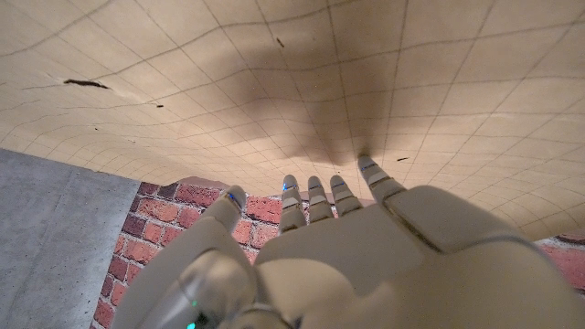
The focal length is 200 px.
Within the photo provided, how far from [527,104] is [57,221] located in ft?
3.451

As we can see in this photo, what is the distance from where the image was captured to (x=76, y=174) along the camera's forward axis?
2.295ft

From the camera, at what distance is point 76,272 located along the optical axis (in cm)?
70.5

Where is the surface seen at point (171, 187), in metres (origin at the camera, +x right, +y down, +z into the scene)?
(-0.420, 0.059, 0.734)

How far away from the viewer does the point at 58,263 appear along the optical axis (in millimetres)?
667

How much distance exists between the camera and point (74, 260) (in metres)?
0.701

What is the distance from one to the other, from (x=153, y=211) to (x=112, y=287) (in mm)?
268

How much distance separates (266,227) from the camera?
549mm

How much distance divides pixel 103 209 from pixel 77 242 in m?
0.119

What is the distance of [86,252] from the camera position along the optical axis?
729mm

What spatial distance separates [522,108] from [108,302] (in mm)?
1044

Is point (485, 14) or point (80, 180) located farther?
point (80, 180)

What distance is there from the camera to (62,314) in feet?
2.225

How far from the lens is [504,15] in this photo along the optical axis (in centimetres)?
7.0

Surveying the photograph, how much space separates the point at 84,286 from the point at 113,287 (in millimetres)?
122

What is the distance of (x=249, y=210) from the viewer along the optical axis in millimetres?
583

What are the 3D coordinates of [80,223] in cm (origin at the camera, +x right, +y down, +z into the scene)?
(-72.6, 17.3, 71.4)

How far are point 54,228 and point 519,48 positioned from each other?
104.5 cm

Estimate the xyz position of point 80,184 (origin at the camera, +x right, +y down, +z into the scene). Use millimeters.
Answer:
(-723, 46, 711)
